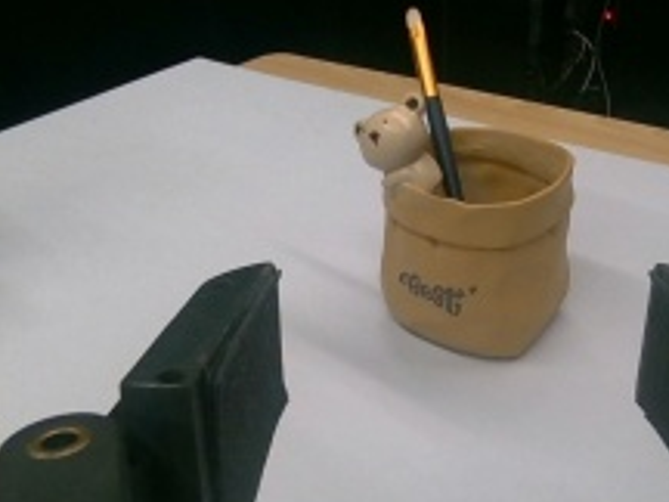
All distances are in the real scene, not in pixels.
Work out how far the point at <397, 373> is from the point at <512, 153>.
Around 109 millimetres.

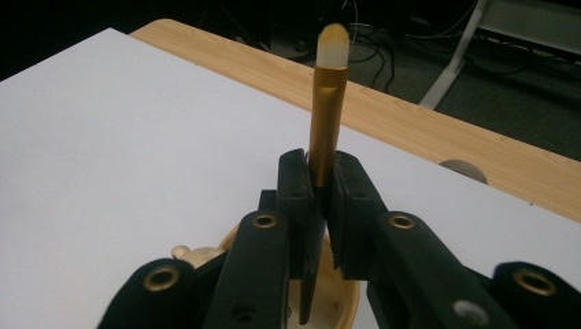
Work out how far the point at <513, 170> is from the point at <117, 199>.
Around 383 millimetres.

